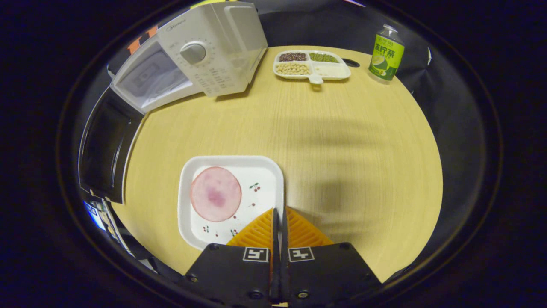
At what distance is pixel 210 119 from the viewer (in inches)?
8.52

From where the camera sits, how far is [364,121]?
0.17 meters

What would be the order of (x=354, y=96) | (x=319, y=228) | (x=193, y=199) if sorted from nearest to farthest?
1. (x=319, y=228)
2. (x=193, y=199)
3. (x=354, y=96)

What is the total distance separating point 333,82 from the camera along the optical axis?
20.3cm

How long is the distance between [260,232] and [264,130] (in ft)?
0.48

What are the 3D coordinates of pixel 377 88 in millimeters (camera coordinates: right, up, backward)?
(210, 161, -185)

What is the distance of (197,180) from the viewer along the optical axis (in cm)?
16.6

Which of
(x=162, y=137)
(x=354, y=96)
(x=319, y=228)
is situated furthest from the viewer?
(x=162, y=137)

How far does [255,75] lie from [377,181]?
31.5cm

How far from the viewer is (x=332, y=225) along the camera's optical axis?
128mm

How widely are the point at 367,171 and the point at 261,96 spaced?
0.21 meters

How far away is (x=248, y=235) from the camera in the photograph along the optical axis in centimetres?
8.8

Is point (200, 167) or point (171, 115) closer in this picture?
point (200, 167)

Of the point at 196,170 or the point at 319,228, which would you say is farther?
the point at 196,170

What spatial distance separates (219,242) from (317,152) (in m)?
0.18

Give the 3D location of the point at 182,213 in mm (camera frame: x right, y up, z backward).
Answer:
(-132, -91, -142)

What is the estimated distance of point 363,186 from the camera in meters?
0.14

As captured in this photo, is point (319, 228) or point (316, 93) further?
point (316, 93)

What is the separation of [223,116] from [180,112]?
0.15 m

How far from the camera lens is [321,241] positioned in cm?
7.6

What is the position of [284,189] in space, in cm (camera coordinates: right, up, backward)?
(1.0, -4.3, -15.4)

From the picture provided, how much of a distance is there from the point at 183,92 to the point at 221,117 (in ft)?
0.53

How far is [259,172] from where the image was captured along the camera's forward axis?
16.4 cm
